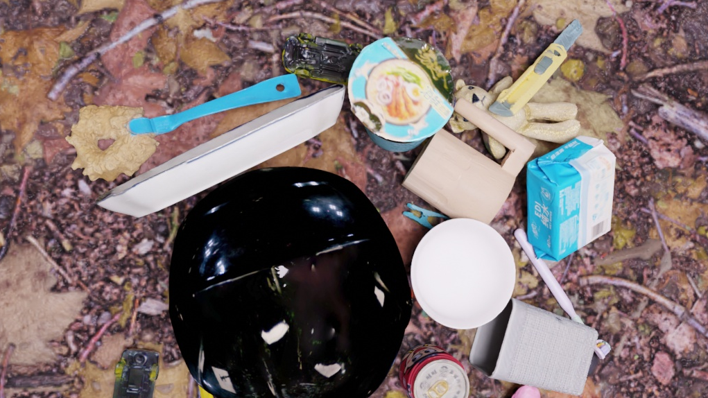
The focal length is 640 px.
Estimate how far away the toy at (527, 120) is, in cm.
74.7
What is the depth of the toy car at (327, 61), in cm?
72.8
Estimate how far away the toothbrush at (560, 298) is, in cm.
77.6
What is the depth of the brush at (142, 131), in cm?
68.5
